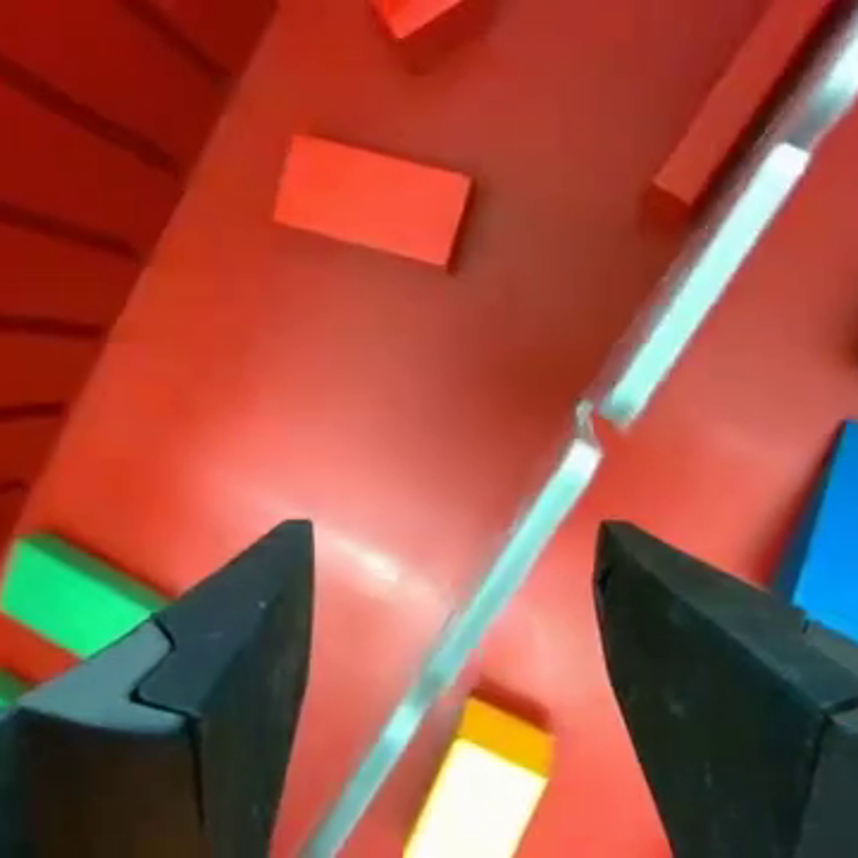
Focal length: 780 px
On which side of the red block seen at (372, 196) do the gripper's jaws appear in the photo, left or right?
Right
After the gripper moves 7 centimeters in its pointing direction, are the fingertips short of the point level with the red block seen at (372, 196)?
Yep
Should the gripper move down or up in the image to line up with the red block seen at (372, 196)?
Up
